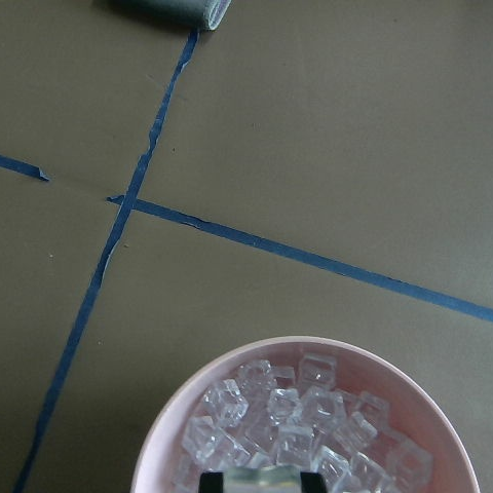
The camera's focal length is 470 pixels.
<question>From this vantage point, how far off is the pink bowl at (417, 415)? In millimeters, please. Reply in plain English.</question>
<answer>The depth of the pink bowl at (417, 415) is 300 mm.</answer>
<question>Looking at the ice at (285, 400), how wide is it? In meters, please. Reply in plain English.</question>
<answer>The real-world width of the ice at (285, 400) is close to 0.020 m.</answer>
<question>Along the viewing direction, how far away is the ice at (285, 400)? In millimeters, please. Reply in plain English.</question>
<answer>The distance from the camera to the ice at (285, 400) is 320 mm.</answer>
